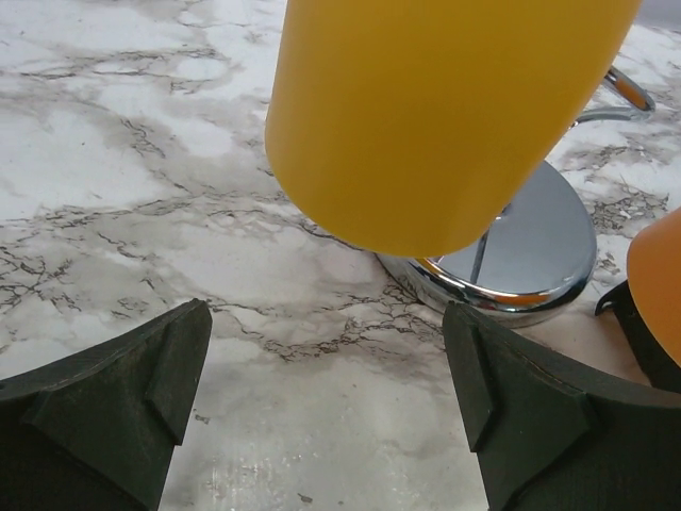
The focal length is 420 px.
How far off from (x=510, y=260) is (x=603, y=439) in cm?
18.2

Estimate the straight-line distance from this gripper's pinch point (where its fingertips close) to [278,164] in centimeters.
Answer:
5.6

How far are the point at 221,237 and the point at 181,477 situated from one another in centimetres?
11.7

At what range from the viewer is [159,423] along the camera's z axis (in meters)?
0.112

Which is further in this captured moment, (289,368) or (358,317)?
(358,317)

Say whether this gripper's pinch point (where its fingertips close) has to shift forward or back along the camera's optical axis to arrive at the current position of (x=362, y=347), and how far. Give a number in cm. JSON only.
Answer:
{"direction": "forward", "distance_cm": 5.8}

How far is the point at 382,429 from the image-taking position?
188mm

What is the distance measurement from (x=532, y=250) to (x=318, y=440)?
15.8 centimetres

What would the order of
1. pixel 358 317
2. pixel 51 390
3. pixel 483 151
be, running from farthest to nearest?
pixel 358 317 → pixel 483 151 → pixel 51 390

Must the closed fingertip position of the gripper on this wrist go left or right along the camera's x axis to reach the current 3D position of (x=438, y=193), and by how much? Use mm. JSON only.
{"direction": "right", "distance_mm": 30}

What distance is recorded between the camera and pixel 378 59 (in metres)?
0.083

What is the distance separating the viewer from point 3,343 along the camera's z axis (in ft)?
0.583

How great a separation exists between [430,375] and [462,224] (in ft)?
0.371

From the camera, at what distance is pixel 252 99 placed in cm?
29.3

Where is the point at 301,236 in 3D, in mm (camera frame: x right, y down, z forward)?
(-24, -14, 237)

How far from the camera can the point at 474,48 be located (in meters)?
0.077

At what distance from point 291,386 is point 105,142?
7.25 inches

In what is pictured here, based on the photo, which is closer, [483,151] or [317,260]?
[483,151]

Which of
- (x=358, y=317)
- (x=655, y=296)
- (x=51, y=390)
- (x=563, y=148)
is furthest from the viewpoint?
(x=563, y=148)

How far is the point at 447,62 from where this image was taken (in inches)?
3.13

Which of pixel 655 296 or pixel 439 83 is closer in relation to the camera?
pixel 439 83

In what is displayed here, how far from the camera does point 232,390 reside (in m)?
0.185

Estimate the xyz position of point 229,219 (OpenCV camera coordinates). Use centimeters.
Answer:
(-6.4, -2.3, 23.4)

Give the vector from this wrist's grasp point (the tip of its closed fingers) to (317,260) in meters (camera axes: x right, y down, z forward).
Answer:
(-0.008, -0.019, 0.081)

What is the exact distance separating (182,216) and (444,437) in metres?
0.176

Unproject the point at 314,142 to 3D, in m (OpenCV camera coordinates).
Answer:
(-0.007, -0.030, 0.104)

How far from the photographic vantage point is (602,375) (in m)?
0.083
